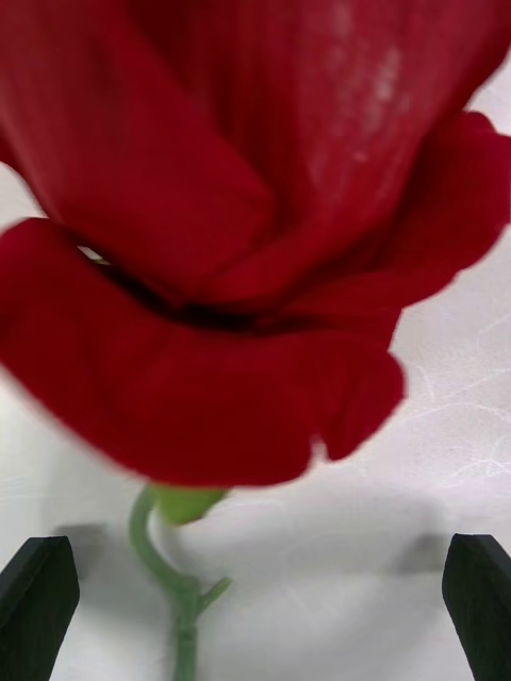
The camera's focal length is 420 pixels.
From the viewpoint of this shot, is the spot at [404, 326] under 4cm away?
nope
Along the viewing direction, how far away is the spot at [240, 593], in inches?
From the lens, the spot at [240, 593] is about 4.2in away.
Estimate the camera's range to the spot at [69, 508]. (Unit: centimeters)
The distance from the camera to the spot at [69, 508] is 10.3cm.
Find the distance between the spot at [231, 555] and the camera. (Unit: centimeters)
Seen from the camera, the spot at [231, 555] lies at a depth of 10.5cm.
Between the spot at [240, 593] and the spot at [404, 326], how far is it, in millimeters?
Straight-line distance, the spot at [404, 326] to the spot at [240, 593]: 79mm.
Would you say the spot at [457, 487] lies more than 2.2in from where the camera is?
yep
